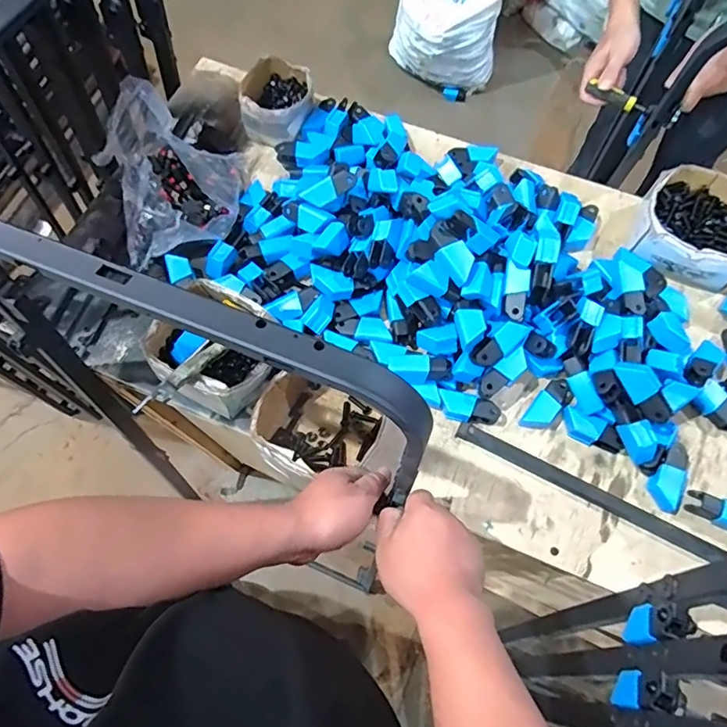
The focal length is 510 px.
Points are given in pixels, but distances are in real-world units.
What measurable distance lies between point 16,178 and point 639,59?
1744mm

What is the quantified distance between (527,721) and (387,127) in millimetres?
808

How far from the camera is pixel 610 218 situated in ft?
2.733

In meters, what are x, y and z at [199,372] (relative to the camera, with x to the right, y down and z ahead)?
(-0.204, 0.011, 0.639)

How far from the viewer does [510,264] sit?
672 millimetres

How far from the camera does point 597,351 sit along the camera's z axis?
66.6cm

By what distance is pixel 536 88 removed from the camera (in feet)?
6.596

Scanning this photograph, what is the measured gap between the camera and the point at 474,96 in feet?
6.521

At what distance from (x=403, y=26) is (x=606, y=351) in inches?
65.72

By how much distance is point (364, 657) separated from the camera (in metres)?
1.238

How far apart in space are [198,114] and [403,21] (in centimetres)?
128.6

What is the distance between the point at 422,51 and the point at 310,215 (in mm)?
1424

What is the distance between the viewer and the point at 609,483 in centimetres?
66.1

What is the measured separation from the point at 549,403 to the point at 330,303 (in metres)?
0.329

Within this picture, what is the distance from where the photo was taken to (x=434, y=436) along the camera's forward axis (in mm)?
689

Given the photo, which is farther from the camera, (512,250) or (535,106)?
(535,106)

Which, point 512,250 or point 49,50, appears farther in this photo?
point 49,50

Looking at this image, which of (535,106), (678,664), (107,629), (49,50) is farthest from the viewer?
(535,106)

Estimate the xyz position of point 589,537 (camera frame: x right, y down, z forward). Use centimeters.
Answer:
(27.9, 21.5, 63.2)

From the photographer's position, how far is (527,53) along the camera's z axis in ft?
6.818

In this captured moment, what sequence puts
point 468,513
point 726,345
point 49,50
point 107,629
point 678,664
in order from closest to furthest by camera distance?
point 107,629 → point 678,664 → point 468,513 → point 726,345 → point 49,50

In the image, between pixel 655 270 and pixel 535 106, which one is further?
pixel 535 106

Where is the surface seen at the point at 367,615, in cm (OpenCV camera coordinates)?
(0.9, 62.5, 127.2)
